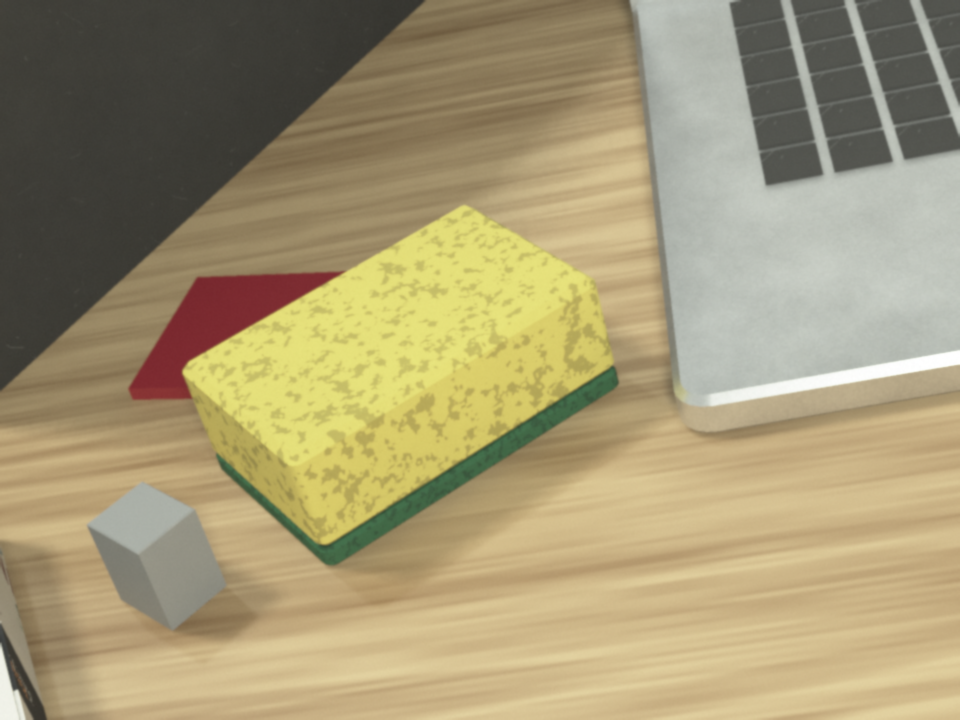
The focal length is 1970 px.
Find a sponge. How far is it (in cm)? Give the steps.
Location: (402, 380)
Endpoints: (233, 480), (587, 275)
Apparent size = √((587 − 233)² + (480 − 275)²) = 409 px
Physical size ≈ 10.5 cm
Distance = focal length × physical size / apparent size = 1970 × 10.5 / 409 = 50.6 cm
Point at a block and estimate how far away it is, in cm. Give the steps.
Location: (157, 555)
Endpoints: (116, 501), (199, 608)
Apparent size = √((199 − 116)² + (608 − 501)²) = 135 px
Physical size ≈ 3.3 cm
Distance = focal length × physical size / apparent size = 1970 × 3.3 / 135 = 48.2 cm
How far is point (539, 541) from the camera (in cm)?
46.6
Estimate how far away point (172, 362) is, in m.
0.556
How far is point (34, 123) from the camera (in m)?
0.567
